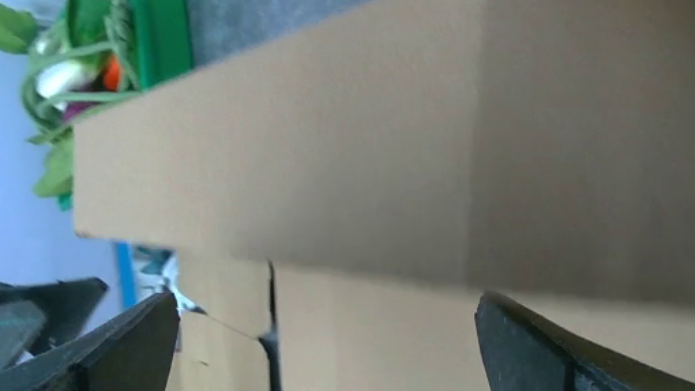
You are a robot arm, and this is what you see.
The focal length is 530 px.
How far apart sideways are the gripper tips and the cardboard at pixel (543, 132), and in what direction?
A: left: 3.6 cm B: right: 3.6 cm
B
